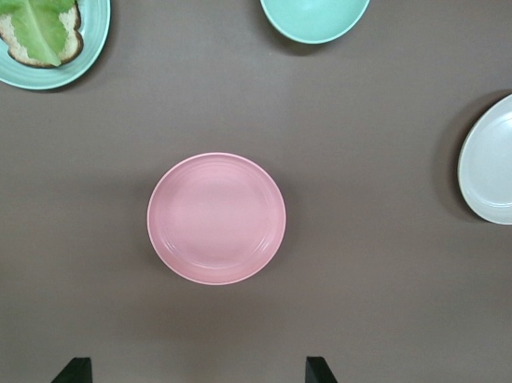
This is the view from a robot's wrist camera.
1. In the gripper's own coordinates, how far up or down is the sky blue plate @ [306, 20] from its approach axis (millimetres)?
295 mm up.
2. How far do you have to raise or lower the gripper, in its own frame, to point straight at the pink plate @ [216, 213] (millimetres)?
50 mm up.
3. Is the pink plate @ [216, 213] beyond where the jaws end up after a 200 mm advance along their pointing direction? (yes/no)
Yes.
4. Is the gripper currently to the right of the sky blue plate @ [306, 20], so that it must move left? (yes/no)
No.
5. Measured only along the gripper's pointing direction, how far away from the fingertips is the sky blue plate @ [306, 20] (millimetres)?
312 mm.
